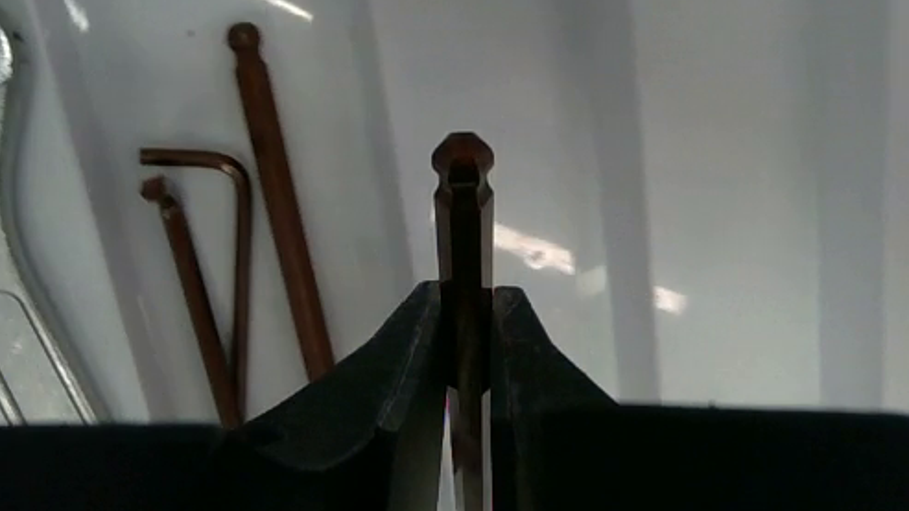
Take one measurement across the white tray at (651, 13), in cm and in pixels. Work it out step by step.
Actual size: about 31.5 cm
Edge pixels: (26, 134), (883, 118)
Size in pixels = sqrt((883 - 26)^2 + (134 - 118)^2) = 857 px
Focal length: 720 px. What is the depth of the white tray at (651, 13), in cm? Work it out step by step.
Depth = focal length * actual size / size in pixels = 720 * 31.5 / 857 = 26.5 cm
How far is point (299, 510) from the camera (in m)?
0.047
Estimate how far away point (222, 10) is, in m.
0.207
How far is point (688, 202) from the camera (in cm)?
27.5
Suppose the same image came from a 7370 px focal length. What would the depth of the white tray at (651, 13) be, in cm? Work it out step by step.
Depth = focal length * actual size / size in pixels = 7370 * 31.5 / 857 = 270.9 cm
